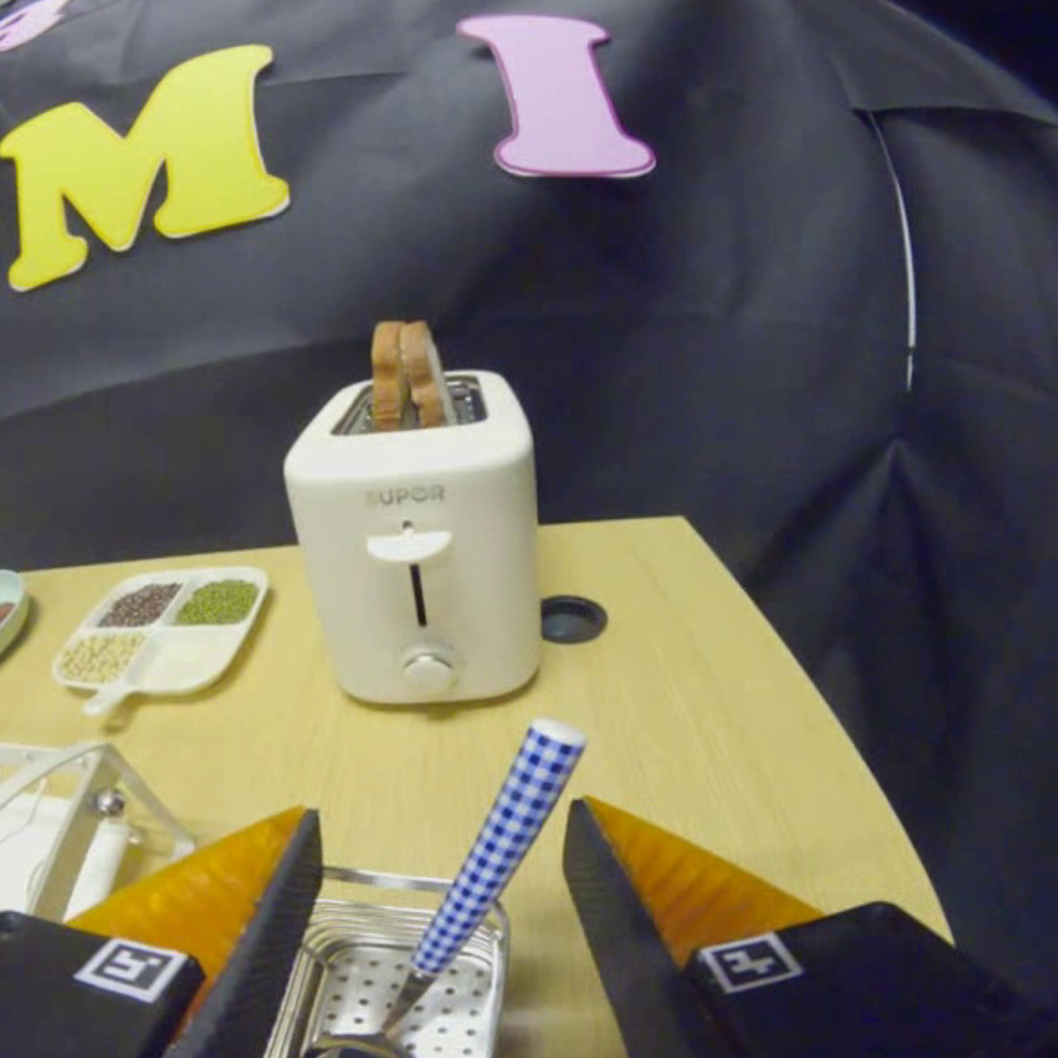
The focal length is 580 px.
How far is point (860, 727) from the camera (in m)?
0.607
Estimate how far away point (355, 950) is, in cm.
17.7
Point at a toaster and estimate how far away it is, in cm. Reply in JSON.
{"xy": [415, 500], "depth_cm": 24.2}
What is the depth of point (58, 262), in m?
0.414
